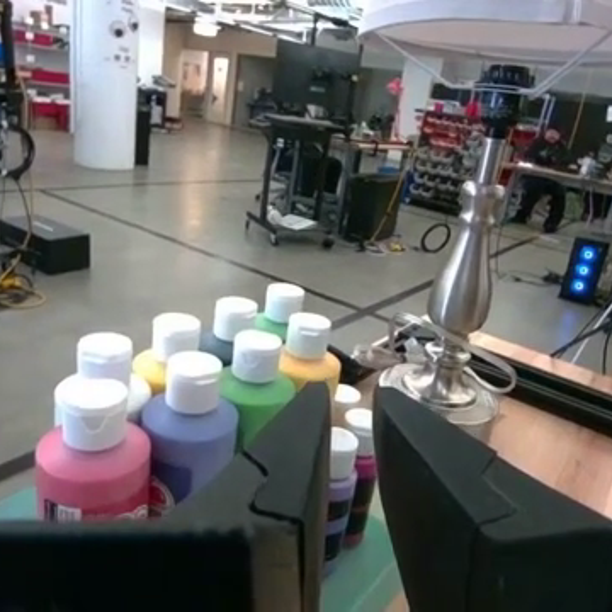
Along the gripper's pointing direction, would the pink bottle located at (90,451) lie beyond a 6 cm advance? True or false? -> true
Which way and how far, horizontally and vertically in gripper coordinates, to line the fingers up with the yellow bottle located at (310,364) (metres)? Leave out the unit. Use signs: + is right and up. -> [-0.006, -0.097]
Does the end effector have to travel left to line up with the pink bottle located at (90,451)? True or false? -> true
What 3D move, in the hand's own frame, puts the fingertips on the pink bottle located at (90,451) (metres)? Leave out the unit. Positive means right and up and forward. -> [-0.102, -0.083, 0.106]
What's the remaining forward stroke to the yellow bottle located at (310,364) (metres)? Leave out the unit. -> 0.223
